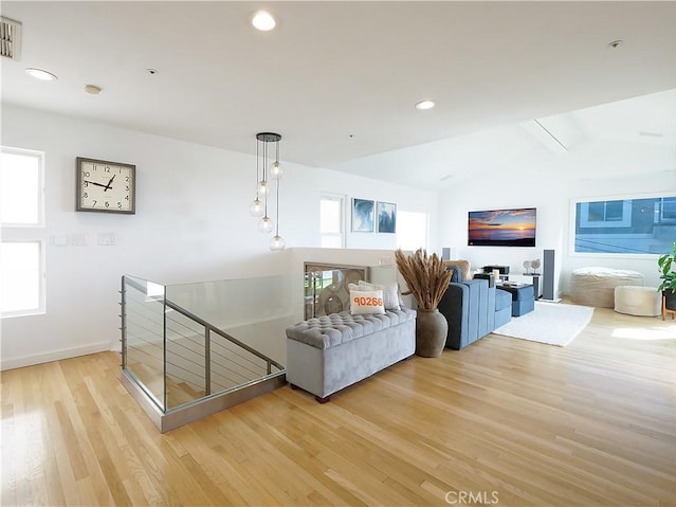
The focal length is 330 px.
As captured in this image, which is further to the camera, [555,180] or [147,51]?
[555,180]

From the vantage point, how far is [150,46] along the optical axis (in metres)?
2.05

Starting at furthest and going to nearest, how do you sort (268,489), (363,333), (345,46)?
(363,333), (345,46), (268,489)

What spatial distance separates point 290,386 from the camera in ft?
9.48

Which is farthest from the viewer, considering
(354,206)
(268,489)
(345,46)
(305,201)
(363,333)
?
(354,206)

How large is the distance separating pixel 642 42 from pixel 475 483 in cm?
277

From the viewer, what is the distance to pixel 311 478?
5.88 ft

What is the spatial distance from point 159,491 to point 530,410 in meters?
2.53

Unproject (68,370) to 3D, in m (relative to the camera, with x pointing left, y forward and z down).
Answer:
(2.53, 3.09, 1.10)

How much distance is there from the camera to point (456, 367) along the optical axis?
335cm

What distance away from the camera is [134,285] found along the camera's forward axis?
2896 millimetres

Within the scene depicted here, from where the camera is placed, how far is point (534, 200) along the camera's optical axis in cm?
777

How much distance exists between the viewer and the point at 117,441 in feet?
6.85

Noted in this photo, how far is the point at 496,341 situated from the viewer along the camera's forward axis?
4227 millimetres

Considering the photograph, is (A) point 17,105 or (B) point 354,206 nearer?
(A) point 17,105

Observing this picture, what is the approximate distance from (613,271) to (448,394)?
5926 mm

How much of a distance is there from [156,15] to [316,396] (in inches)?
107

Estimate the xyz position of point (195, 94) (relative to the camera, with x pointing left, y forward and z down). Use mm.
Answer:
(1203, 2771, -1338)

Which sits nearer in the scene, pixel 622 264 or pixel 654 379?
pixel 654 379

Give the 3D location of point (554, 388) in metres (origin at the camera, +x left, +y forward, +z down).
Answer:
(-1.90, 2.88, 1.19)

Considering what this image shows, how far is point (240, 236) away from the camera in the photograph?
4.77 m

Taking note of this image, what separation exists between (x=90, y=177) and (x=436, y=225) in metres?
8.10

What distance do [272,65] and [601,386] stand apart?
3803mm
